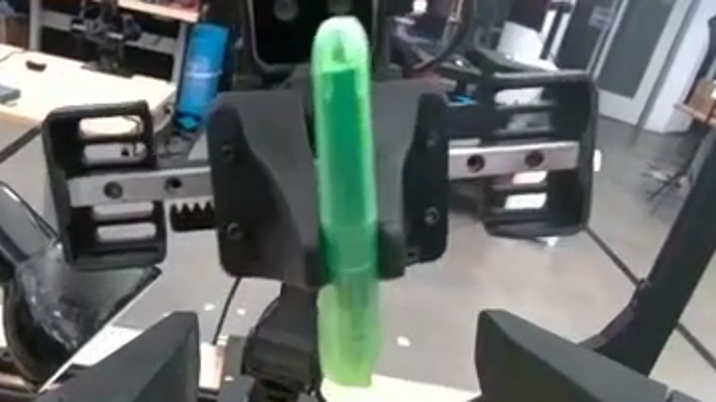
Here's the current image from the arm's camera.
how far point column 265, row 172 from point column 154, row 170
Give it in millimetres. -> About 54 millimetres
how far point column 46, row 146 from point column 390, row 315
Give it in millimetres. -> About 2643 millimetres
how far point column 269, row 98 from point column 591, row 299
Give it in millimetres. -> About 3525 millimetres
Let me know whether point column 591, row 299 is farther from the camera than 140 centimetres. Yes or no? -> Yes
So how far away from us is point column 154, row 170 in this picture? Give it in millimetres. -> About 216 millimetres
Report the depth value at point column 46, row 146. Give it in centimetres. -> About 20.1 centimetres
